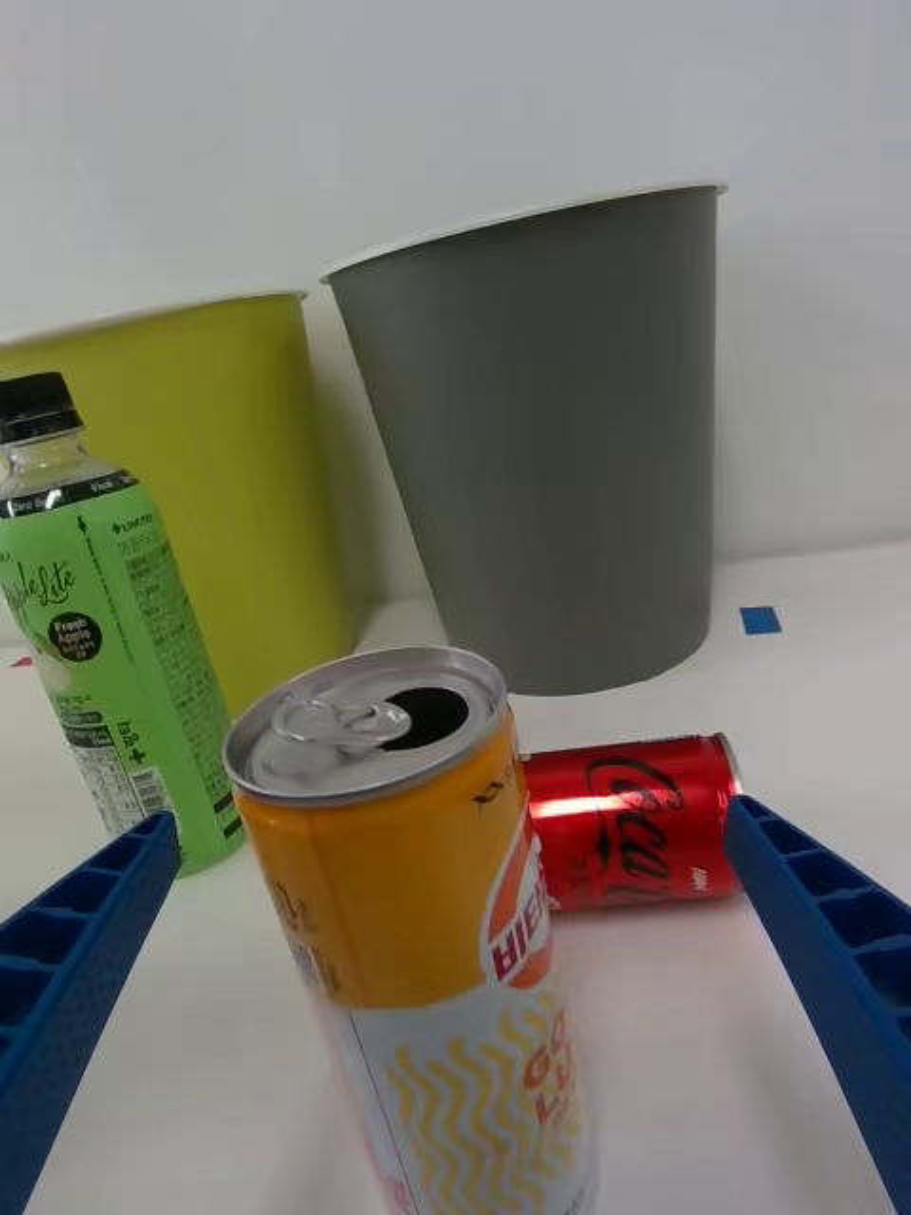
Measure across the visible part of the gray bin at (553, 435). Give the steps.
Real span ≈ 22.8 cm
Edge pixels: (519, 217), (623, 684)
Span in pixels = √((623 - 519)² + (684 - 217)²) = 478 px
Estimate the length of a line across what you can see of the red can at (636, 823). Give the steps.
Real span ≈ 5.2 cm
Edge pixels: (628, 745), (645, 907)
Span in pixels = √((645 - 628)² + (907 - 745)²) = 163 px
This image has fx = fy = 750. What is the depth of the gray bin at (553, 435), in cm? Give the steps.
Depth = focal length × real span / span in pixels = 750 × 22.8 / 478 = 35.8 cm
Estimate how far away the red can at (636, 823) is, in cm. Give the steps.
Depth = focal length × real span / span in pixels = 750 × 5.2 / 163 = 23.9 cm
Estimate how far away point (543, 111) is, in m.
0.43
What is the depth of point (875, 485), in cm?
49.0
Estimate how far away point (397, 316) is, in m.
0.33
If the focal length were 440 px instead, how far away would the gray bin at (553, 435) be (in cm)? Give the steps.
Depth = focal length × real span / span in pixels = 440 × 22.8 / 478 = 21.0 cm
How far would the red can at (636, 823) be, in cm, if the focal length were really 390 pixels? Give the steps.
Depth = focal length × real span / span in pixels = 390 × 5.2 / 163 = 12.4 cm
